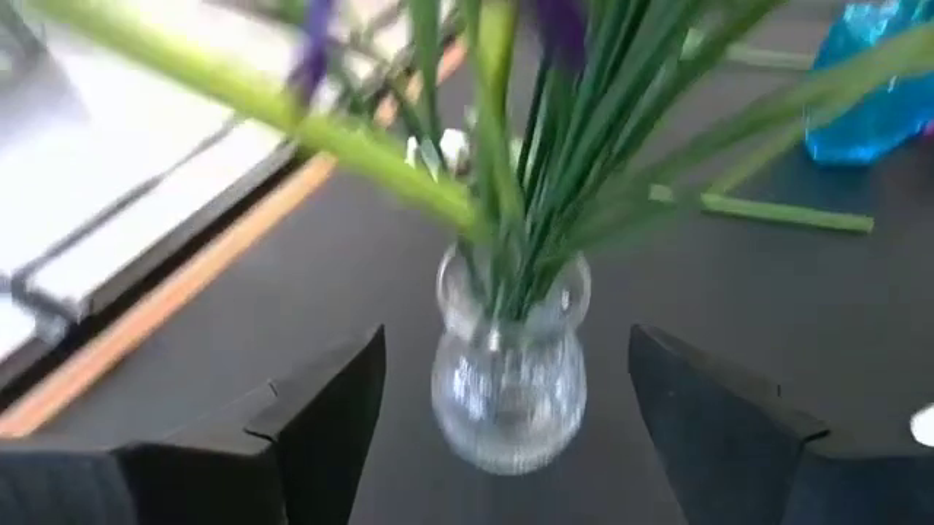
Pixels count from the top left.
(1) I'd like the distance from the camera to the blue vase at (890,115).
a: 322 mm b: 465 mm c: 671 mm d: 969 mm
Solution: a
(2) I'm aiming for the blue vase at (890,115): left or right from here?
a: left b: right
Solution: b
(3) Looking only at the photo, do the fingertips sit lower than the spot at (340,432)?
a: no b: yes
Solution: a
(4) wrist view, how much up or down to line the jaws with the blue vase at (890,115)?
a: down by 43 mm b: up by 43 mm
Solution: b
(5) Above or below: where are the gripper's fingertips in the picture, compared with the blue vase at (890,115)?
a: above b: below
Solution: b
